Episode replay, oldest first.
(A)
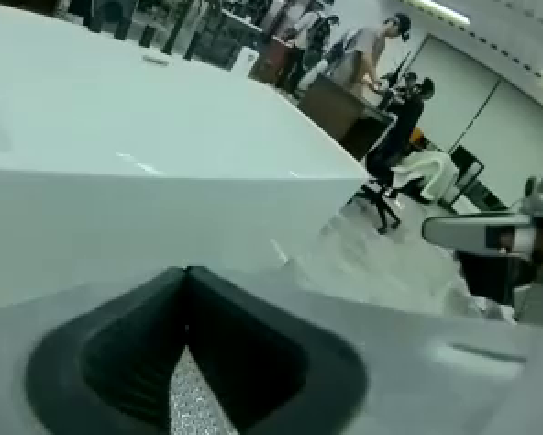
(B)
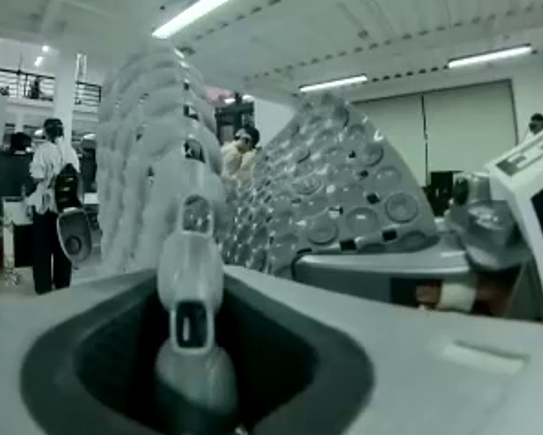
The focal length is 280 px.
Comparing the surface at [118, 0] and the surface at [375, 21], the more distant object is the surface at [375, 21].
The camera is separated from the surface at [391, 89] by five hundred ten centimetres.
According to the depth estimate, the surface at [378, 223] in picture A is two hundred sixty-six centimetres from the camera.
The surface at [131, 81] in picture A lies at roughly fifty-eight centimetres from the camera.
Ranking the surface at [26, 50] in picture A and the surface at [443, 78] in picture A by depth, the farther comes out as the surface at [443, 78] in picture A.
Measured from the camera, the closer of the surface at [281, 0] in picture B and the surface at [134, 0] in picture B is the surface at [134, 0] in picture B.
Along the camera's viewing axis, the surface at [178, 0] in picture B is two hundred twelve centimetres out.
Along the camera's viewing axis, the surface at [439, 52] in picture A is four hundred ninety-four centimetres out.
